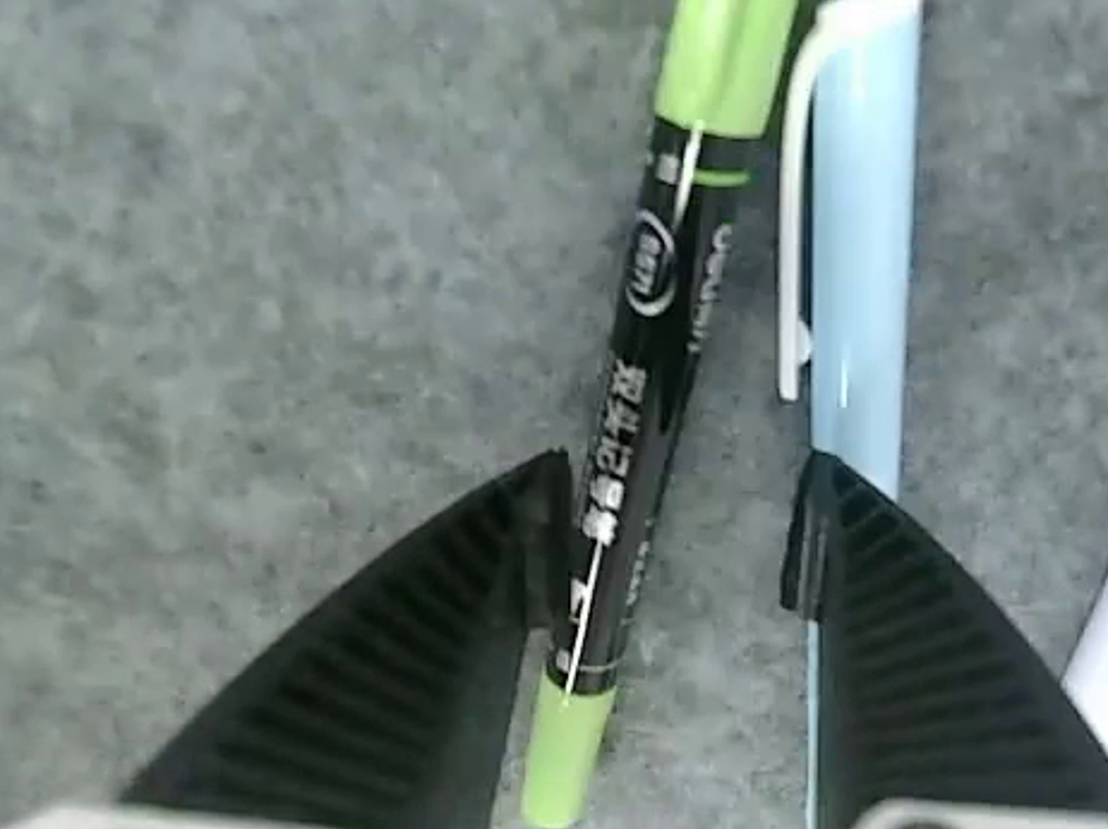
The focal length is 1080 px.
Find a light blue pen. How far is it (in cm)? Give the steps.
Position in the image: (862, 51)
Endpoints: (783, 178), (913, 184)
Size in pixels = sqrt((913 - 783)**2 + (184 - 178)**2) = 130 px
True size ~ 1.5 cm
Depth = focal length * true size / size in pixels = 1080 * 1.5 / 130 = 12.5 cm
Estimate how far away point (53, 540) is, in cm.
13.7
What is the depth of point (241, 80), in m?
0.12
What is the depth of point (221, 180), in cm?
12.3
